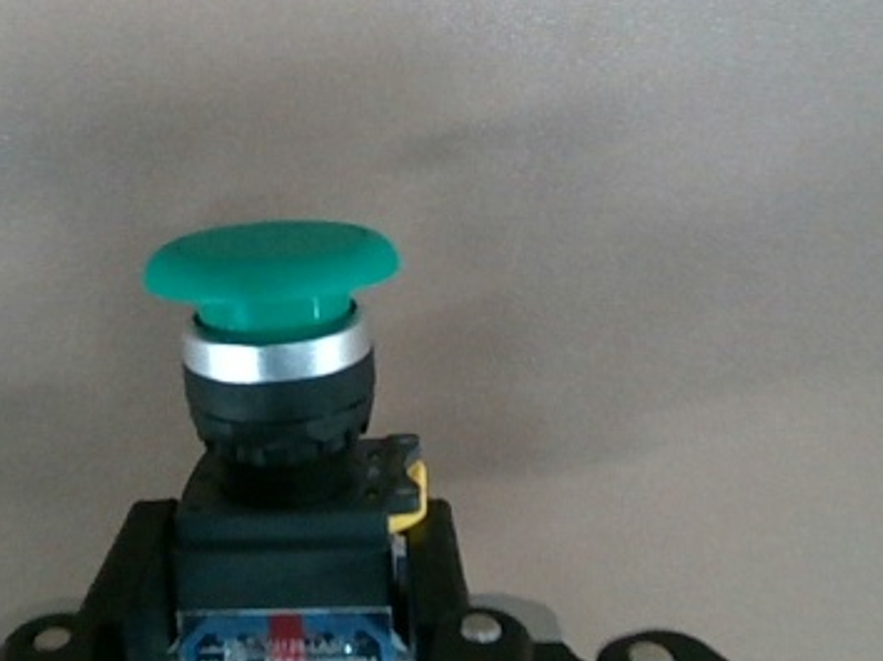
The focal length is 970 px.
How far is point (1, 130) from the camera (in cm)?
20.3
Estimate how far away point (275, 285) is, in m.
0.13
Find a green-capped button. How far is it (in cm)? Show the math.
Location: (278, 280)
Edge pixels: (154, 293), (395, 269)
Size in the image = √((395 − 154)² + (293 − 269)²) = 242 px
Actual size ≈ 3.5 cm
Distance from the camera = focal length × actual size / size in the image = 970 × 3.5 / 242 = 14.0 cm
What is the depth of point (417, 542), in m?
0.14
